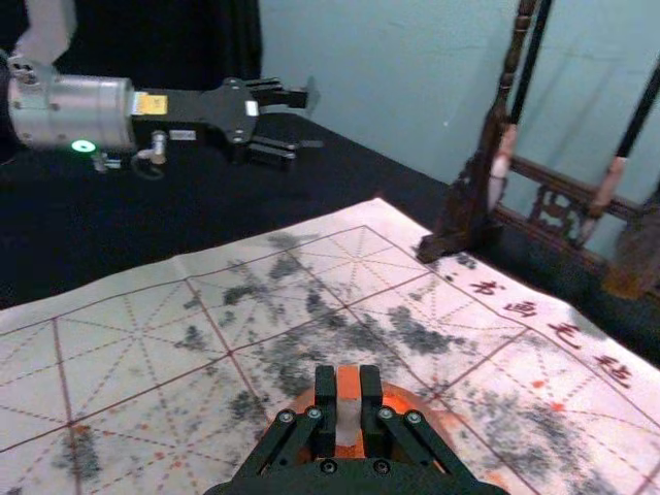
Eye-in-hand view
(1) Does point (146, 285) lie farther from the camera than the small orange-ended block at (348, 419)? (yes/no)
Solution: Yes
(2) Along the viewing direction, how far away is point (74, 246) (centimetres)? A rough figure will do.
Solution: About 39 cm
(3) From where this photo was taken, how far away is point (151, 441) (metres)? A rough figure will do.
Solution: About 0.23 m
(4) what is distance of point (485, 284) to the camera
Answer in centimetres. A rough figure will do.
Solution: About 36 cm
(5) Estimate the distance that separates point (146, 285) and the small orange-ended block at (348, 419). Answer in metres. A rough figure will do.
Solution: About 0.25 m
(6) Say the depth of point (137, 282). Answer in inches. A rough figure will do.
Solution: About 14 in
